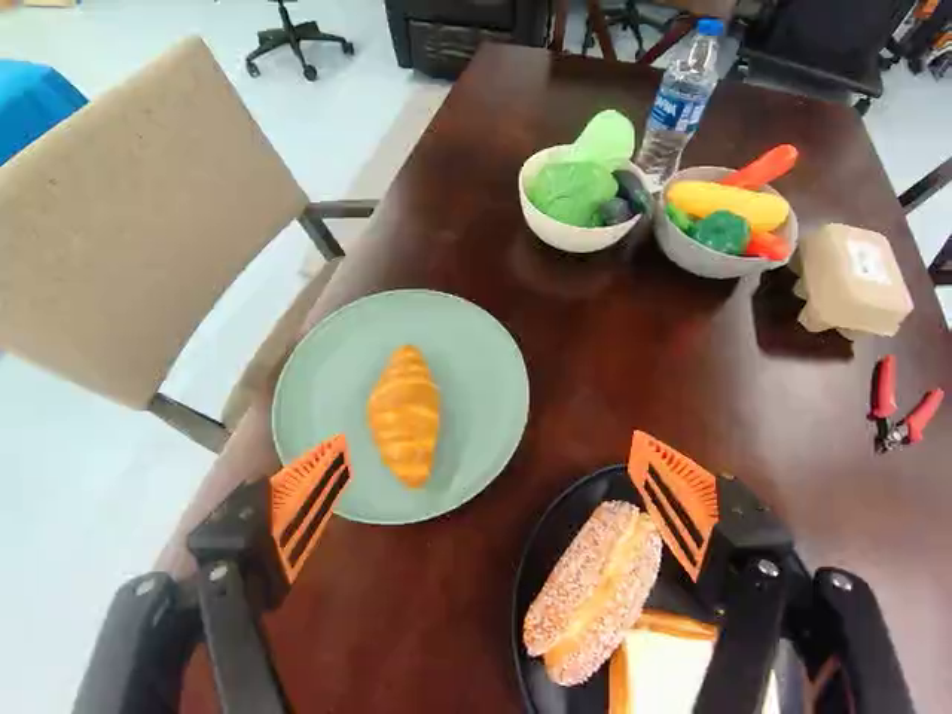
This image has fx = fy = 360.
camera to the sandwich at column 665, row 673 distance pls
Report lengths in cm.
24.2 cm
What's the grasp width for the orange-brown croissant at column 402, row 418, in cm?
6.8 cm
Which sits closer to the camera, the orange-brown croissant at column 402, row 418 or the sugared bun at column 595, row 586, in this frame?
The sugared bun
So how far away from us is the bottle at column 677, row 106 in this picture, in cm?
44.7 cm
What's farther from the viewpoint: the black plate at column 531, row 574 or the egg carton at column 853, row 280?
The egg carton
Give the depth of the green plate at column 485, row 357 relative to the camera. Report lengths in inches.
15.6 in
